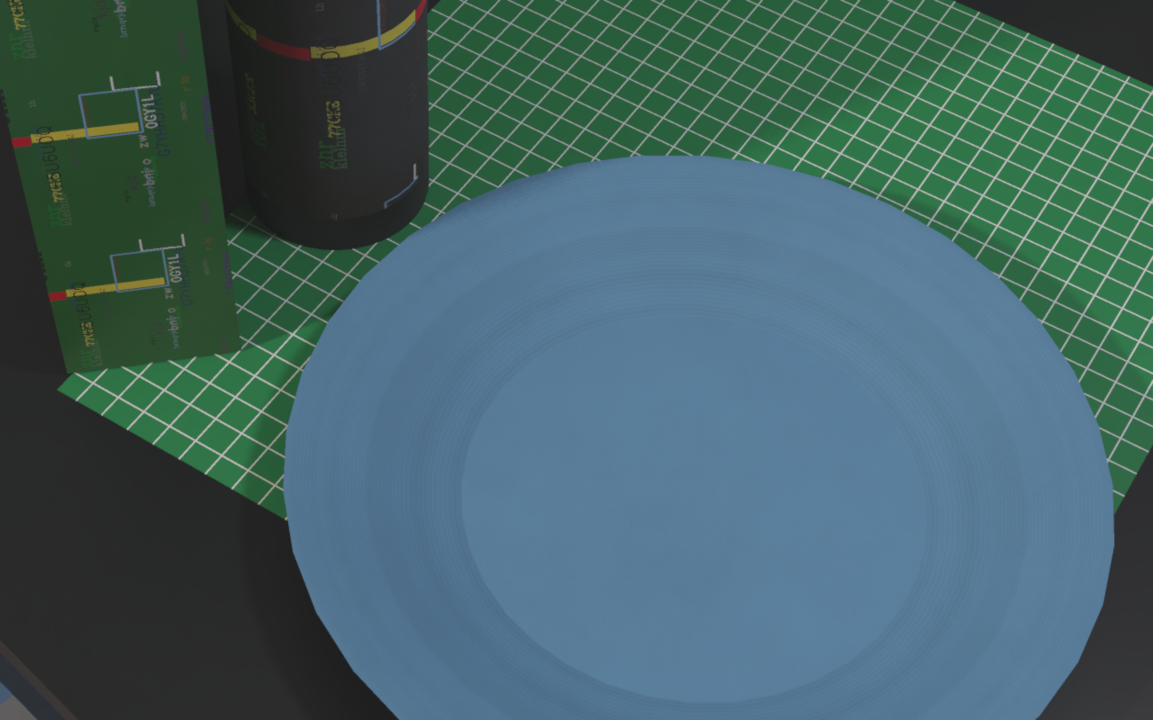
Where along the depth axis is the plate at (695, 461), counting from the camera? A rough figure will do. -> 25 in
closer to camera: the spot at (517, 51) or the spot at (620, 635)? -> the spot at (620, 635)
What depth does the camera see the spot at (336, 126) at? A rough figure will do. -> 25 in
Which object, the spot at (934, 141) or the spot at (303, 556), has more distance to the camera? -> the spot at (934, 141)
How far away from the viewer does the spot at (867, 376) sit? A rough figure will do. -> 26 in
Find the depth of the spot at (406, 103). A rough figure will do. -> 25 in
